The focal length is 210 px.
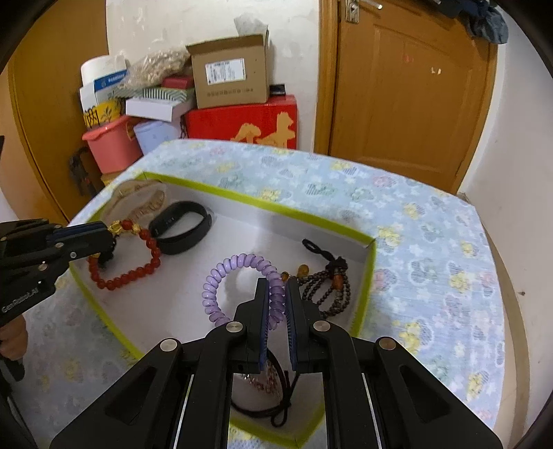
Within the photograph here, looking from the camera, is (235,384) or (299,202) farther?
(299,202)

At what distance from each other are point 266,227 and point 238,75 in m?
0.613

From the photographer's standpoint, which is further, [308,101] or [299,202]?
[308,101]

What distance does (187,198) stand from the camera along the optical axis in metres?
0.220

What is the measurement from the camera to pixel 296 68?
2.070 feet

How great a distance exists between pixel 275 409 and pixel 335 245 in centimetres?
12.9

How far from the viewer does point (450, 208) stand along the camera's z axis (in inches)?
8.61

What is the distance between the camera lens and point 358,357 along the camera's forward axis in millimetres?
60

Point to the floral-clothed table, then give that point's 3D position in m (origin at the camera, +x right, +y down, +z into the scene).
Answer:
(431, 276), at (0.147, 0.042, 0.157)

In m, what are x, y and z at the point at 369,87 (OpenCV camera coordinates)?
(0.362, -0.555, 0.619)

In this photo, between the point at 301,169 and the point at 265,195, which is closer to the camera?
the point at 265,195

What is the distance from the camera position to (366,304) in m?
0.114

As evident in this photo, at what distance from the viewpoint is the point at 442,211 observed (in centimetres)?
21.5

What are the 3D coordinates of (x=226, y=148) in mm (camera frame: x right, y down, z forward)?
(-79, -137, 323)

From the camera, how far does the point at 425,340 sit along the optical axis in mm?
119

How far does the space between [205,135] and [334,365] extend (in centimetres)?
78.5

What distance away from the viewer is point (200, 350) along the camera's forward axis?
64 mm

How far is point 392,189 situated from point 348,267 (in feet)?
0.496
